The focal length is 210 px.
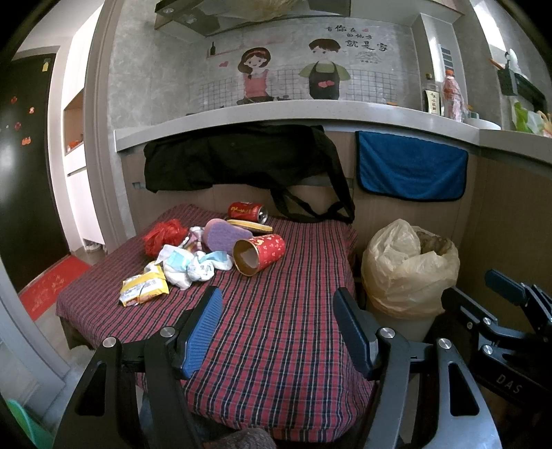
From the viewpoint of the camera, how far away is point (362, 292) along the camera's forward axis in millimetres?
473

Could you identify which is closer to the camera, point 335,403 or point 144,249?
point 335,403

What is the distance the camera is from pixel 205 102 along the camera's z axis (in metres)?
1.096

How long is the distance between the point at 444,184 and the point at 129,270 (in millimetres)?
857

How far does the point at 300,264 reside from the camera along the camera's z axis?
0.409m

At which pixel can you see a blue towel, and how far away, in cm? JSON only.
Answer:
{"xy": [411, 166], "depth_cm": 47.7}

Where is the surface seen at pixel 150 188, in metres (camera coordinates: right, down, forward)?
(-0.461, -0.164, 0.668)

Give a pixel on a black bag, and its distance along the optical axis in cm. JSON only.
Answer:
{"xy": [242, 159], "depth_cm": 57.4}

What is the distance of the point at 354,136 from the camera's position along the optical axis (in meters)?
0.501

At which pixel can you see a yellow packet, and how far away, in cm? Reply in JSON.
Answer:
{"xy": [143, 288], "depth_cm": 29.6}

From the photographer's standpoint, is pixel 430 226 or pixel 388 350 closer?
pixel 388 350

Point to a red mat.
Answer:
(52, 287)

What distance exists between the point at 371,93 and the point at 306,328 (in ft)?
3.747

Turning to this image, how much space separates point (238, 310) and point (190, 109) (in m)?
1.342

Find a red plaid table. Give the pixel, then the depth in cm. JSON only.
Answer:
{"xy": [276, 328], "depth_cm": 26.9}

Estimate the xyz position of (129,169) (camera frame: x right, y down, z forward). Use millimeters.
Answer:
(-653, -283, 751)

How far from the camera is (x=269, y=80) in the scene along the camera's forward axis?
3.156 ft

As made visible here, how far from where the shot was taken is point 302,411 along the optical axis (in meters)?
0.159

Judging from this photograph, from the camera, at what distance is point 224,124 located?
55.1 centimetres

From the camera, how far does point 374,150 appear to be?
49.2cm

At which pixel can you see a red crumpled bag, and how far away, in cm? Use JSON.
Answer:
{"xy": [162, 235], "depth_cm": 38.6}

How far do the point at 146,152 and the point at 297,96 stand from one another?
813 millimetres

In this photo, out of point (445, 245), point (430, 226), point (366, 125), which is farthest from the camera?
point (430, 226)
